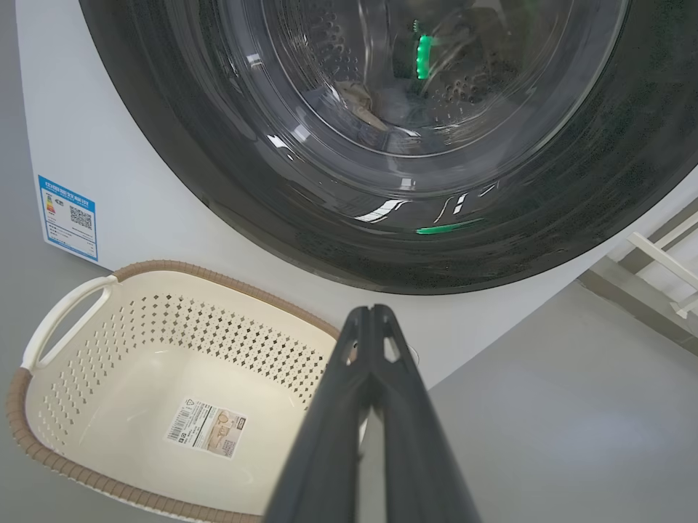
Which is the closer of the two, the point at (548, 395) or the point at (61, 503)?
The point at (61, 503)
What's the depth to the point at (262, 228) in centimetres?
About 34.3cm
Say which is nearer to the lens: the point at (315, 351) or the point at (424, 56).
The point at (424, 56)
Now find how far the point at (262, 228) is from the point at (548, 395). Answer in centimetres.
About 68.3cm
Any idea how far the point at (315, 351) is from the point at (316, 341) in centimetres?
About 1.4cm
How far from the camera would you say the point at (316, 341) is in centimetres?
About 42.2cm
